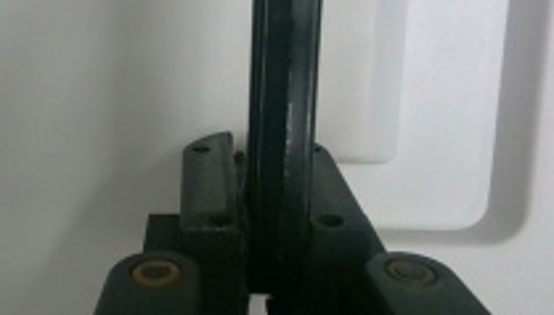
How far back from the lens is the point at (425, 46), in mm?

160 millimetres

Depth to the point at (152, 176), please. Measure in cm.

15.3 centimetres

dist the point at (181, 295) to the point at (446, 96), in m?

0.115 metres

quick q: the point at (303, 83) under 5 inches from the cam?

yes

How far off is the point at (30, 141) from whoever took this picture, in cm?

14.8 centimetres

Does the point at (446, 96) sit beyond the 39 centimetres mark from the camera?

no

